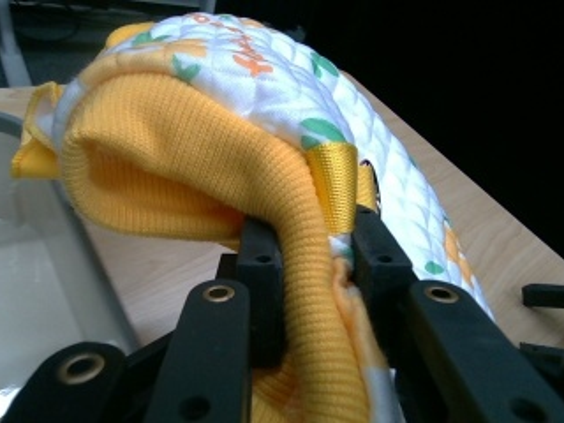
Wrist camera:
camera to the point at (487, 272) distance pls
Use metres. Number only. 0.396
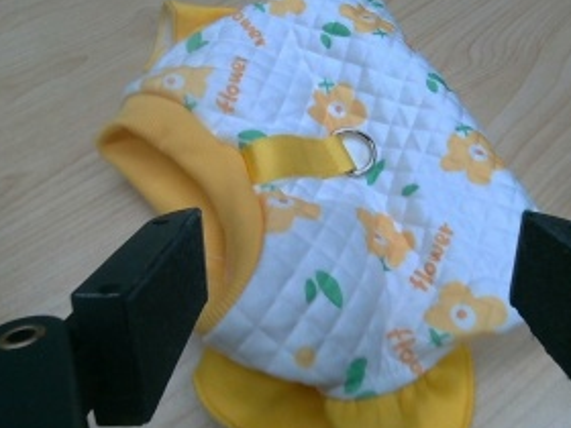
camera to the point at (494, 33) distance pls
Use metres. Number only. 0.270
